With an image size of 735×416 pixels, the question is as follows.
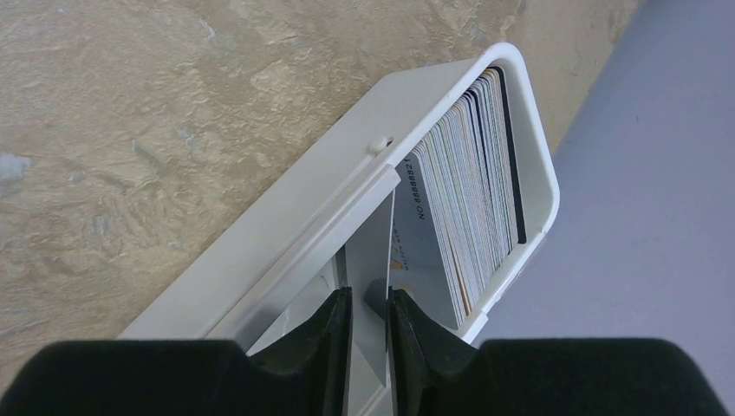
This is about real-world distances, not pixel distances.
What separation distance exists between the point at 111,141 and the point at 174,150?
0.74 inches

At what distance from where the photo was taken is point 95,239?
12.6 centimetres

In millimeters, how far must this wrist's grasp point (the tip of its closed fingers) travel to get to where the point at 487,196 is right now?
65

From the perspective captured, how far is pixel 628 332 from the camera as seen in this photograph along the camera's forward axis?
248 mm

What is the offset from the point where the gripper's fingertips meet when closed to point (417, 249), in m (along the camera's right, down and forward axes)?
(0.019, -0.021, 0.003)

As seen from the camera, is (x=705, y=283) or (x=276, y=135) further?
(x=705, y=283)

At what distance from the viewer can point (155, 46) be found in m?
0.122

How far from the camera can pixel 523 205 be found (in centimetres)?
17.5

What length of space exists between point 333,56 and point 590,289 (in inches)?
9.61

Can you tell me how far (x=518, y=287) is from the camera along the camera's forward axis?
12.04 inches

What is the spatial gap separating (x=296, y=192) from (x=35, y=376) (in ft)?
0.343

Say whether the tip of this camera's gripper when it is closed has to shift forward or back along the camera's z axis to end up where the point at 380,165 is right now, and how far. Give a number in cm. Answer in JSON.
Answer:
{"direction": "back", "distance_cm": 3.3}

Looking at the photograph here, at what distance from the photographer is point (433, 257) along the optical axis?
147 mm

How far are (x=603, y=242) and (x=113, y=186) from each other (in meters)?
0.310

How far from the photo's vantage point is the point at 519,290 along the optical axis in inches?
11.96

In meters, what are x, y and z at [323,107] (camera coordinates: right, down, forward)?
(-0.022, -0.045, 0.163)

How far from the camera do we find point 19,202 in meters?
0.112

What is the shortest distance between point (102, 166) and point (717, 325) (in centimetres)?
32.3

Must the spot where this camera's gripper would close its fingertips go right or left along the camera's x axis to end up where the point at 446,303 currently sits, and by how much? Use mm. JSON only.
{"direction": "right", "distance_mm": 33}

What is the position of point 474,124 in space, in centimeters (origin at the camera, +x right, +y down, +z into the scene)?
(3.7, -3.2, 13.8)

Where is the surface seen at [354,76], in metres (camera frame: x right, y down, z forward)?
(-0.009, -0.060, 0.168)

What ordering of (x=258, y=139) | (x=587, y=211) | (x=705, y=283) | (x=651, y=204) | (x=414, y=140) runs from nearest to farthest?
(x=414, y=140) → (x=258, y=139) → (x=705, y=283) → (x=651, y=204) → (x=587, y=211)

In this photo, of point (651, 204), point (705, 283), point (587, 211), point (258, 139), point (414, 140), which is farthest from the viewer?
point (587, 211)

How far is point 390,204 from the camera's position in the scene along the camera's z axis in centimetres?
11.9

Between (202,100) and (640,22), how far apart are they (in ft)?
1.380

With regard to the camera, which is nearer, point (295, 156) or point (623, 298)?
point (295, 156)

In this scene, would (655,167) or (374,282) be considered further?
(655,167)
